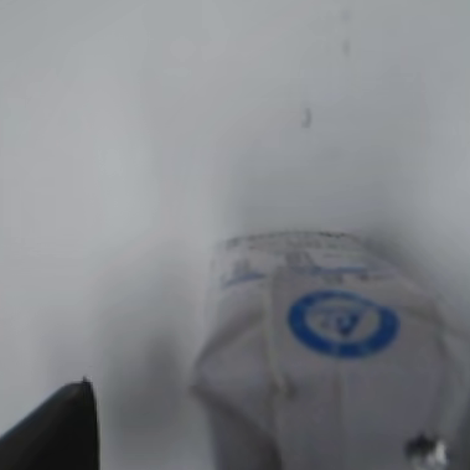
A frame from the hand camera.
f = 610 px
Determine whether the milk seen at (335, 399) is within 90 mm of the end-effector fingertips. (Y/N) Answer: Y
